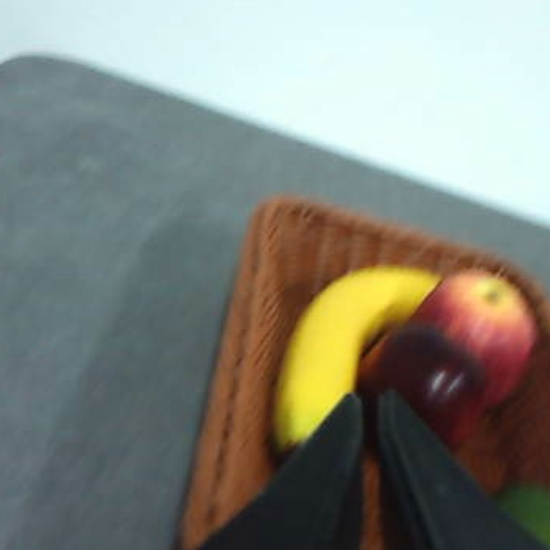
Q: The banana seen at (336, 344) sideways from the fingers: how far? Tell me briefly.
A: Just about 1.9 cm to the left.
Q: What's the approach-axis offset to the banana seen at (336, 344) from the fingertips? Tell me briefly.
A: Approximately 21.5 cm.
